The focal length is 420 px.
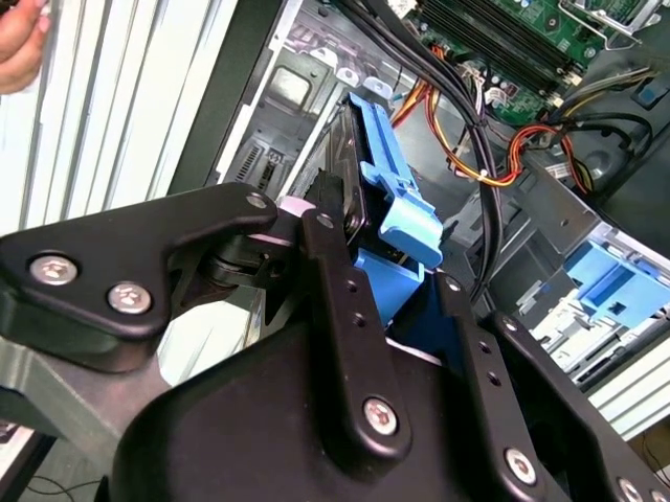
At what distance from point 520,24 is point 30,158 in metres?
0.483

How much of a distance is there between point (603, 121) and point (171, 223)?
0.426 meters

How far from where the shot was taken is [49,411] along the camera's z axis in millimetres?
66

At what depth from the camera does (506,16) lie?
0.326 metres

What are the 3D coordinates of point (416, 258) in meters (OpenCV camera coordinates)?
(0.025, 0.003, 0.128)

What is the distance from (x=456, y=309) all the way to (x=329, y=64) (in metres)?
0.163

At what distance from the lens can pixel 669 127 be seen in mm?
380

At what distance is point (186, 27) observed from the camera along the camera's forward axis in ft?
1.189

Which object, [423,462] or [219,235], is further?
[219,235]

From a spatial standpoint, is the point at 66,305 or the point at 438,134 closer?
the point at 66,305

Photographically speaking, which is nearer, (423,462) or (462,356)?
(423,462)

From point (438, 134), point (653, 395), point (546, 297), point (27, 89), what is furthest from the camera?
point (653, 395)

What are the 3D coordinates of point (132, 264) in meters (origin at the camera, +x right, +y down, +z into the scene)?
(-0.036, 0.003, 0.073)

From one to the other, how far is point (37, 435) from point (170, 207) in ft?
2.533

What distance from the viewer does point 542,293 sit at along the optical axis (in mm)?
280

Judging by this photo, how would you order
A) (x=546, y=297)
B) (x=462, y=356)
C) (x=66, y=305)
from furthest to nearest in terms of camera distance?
(x=546, y=297), (x=462, y=356), (x=66, y=305)

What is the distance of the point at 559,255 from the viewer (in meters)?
0.285

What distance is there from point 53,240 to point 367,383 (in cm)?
5.8

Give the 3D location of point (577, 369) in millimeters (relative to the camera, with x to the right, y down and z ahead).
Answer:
(198, 99, 334)

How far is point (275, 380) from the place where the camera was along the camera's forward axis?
7.0 centimetres

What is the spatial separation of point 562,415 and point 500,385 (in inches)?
0.92

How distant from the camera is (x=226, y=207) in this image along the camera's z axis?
0.327 ft

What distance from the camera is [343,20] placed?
34.7 cm
